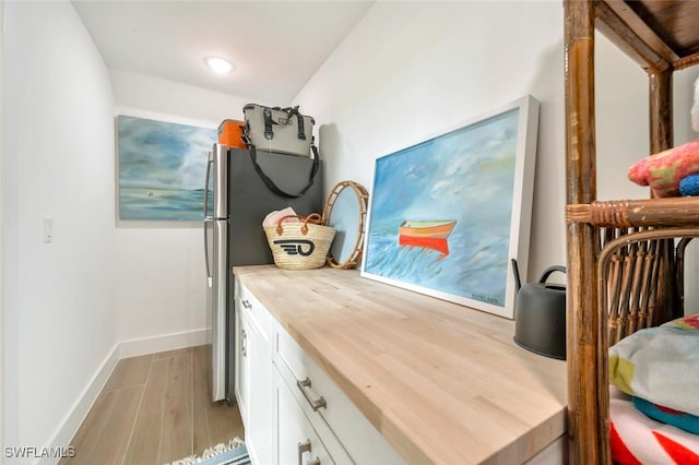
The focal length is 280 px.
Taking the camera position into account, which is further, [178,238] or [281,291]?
[178,238]

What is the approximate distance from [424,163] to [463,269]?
47cm

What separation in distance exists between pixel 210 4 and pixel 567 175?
2037 mm

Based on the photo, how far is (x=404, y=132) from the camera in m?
1.34

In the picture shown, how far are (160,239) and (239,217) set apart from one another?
1312mm

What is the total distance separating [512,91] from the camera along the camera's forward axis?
2.93 ft

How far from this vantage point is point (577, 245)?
0.40 m

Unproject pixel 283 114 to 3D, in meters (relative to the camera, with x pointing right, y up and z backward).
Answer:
(-0.47, 0.84, -2.00)

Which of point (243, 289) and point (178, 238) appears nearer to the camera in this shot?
point (243, 289)

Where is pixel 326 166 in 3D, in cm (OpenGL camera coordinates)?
(-18, 51, -215)

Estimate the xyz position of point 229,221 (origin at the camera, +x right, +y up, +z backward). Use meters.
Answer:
(-0.74, 0.07, -1.74)

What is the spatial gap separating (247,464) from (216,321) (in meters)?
0.74

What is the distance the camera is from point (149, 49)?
6.77 feet

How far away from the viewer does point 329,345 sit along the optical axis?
1.90ft

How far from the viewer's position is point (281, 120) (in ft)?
6.48

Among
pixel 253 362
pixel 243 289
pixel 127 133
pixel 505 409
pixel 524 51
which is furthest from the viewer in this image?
pixel 127 133

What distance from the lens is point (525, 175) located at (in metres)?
0.80

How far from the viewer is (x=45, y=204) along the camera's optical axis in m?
1.33

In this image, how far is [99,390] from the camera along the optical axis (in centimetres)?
190

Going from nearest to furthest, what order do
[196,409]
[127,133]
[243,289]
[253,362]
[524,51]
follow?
1. [524,51]
2. [253,362]
3. [243,289]
4. [196,409]
5. [127,133]

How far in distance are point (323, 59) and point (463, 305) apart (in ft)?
6.81

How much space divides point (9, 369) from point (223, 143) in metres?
1.58

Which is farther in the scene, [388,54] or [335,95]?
[335,95]
